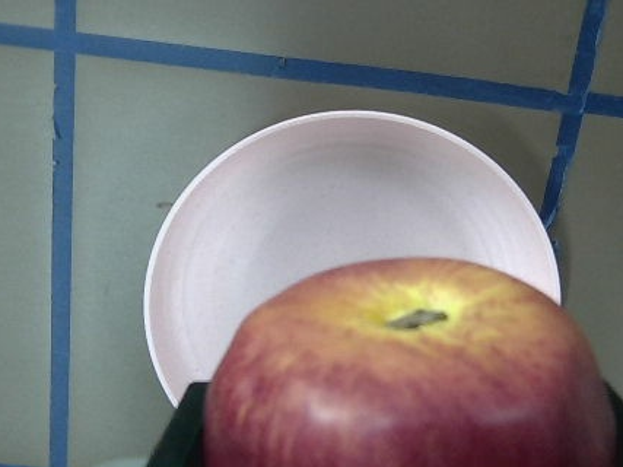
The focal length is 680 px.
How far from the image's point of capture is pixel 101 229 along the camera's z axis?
1.127ft

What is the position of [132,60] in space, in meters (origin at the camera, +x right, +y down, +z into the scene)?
(-0.082, -0.080, 0.320)

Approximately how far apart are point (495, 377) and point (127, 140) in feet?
0.84

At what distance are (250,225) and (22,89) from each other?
123mm

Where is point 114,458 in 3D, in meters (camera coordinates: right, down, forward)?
(-0.108, 0.124, 0.380)

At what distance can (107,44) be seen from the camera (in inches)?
12.54

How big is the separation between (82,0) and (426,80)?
16.0 cm

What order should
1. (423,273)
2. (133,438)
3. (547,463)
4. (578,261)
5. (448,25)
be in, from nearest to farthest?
(547,463)
(423,273)
(448,25)
(578,261)
(133,438)

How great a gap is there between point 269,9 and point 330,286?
203mm

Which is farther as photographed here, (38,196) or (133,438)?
(133,438)

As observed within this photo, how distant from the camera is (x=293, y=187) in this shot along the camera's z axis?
1.059 feet

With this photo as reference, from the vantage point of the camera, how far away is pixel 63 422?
14.77 inches

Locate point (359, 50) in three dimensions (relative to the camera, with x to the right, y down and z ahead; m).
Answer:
(0.022, -0.084, 0.312)

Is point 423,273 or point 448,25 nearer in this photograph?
point 423,273

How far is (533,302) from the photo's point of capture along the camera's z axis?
13.4 cm

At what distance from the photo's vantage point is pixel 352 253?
333 millimetres

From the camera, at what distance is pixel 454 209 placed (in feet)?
1.05

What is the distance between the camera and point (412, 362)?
11.5 cm

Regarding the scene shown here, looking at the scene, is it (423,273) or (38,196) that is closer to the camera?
(423,273)

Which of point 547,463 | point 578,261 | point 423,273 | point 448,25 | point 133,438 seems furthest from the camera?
point 133,438

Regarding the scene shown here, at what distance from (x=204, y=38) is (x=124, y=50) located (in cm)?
3.7

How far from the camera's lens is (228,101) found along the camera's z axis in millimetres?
322

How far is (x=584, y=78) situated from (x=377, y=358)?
9.57 inches
